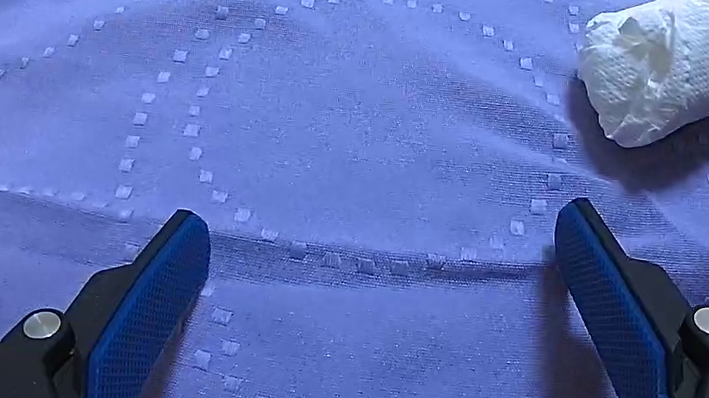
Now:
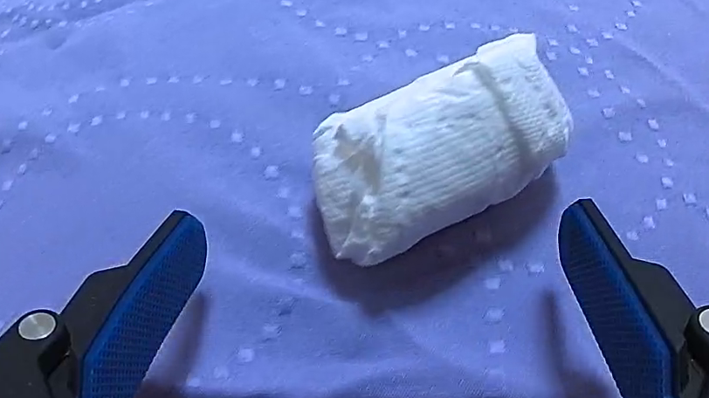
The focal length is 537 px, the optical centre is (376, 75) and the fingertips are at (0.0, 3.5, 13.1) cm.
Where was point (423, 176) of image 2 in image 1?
[700, 67]
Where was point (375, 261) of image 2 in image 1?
[649, 140]
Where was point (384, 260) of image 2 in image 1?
[655, 140]
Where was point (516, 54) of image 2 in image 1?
out of view
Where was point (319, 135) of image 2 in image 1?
[593, 29]
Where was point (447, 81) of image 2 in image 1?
out of view
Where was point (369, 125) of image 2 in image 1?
[658, 19]
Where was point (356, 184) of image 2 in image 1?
[641, 70]
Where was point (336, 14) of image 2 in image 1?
out of view
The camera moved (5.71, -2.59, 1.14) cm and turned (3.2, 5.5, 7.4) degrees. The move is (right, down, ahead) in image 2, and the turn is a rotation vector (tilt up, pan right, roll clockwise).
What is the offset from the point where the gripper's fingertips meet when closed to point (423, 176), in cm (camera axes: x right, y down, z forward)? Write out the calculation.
Match in image 1: (700, 67)
Lens distortion: too large to triangulate
Depth ≈ 10.9 cm
Right of the camera = (x − centre x) × depth ÷ focal length = (423 − 376) × 10.9 ÷ 537 = 1.0 cm
Down from the camera = (y − centre y) × depth ÷ focal length = (176 − 75) × 10.9 ÷ 537 = 2.1 cm
From the fingertips = (right, down, depth) − fingertips = (1.0, 2.1, 10.9) − (0.0, 3.5, 13.1) = (1.0, -1.4, -2.2) cm
Between the fingers? no
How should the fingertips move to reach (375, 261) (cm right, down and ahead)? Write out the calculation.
Match in image 1: (649, 140)
Lens distortion: too large to triangulate
Depth ≈ 11.5 cm
Right of the camera ≈ 0.0 cm
Down from the camera ≈ 4.2 cm
From the fingertips = (right, down, depth) − fingertips = (0.0, 4.2, 11.5) − (0.0, 3.5, 13.1) = (0.0, 0.7, -1.6) cm
Between the fingers? yes
